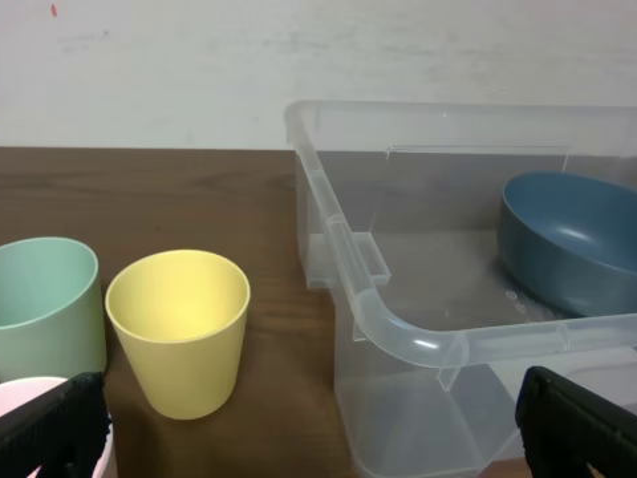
Find the distance between the surface at (604,169) and the surface at (21,380). I need it in mm. A rough figure will do. Answer in JSON. Answer: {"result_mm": 509}
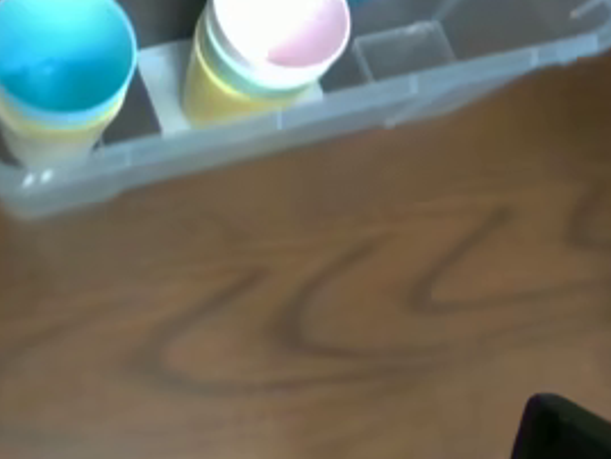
Find the distance between the surface at (543,55) and the surface at (380,387). I need it in mm. A rough figure will do. Answer in JSON. Answer: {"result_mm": 222}
